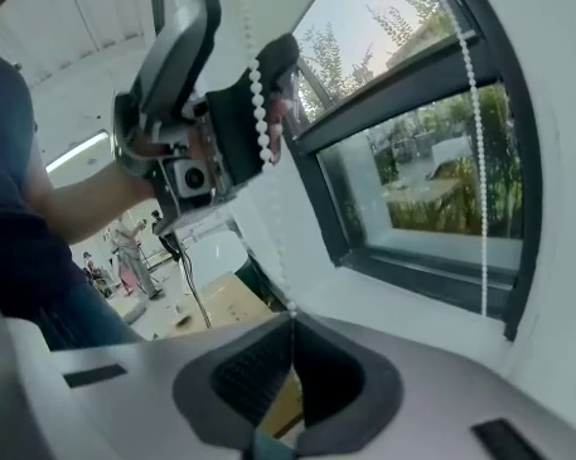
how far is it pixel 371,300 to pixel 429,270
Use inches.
roughly 9.4 in

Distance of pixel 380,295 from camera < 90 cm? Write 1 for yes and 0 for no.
1

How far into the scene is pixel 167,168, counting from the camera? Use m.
roughly 0.130 m

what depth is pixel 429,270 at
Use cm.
roughly 58.0 cm

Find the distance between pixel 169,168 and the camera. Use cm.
roughly 13.1 cm

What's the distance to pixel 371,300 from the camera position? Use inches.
roughly 25.4 in

